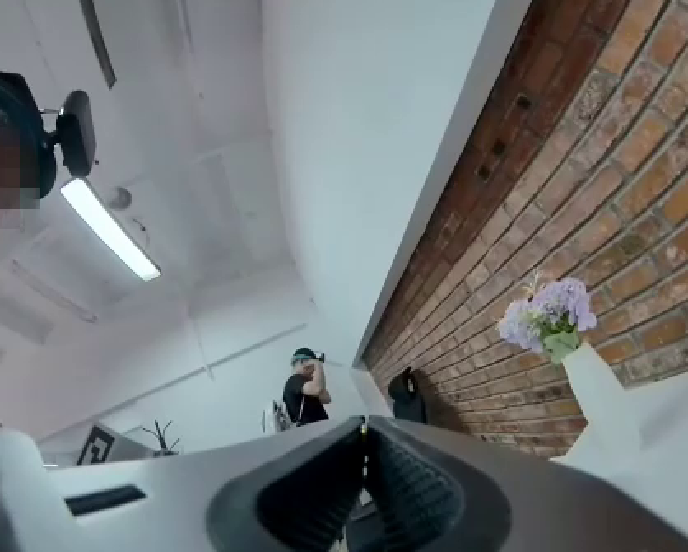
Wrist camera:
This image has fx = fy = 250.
In terms of depth, which comes first from the camera: point (476,376) or point (593,322)?
Answer:
point (593,322)
Any idea how far point (580,312) is from point (593,322) (cm)? Number only.
Answer:
2.5
Verify: point (580,312) has smaller depth from the camera than point (283,295). (Y/N)
Answer:
Y
I want to know how far point (366,112) is from the camera. Measure in cm. Number only.
Answer:
69.3
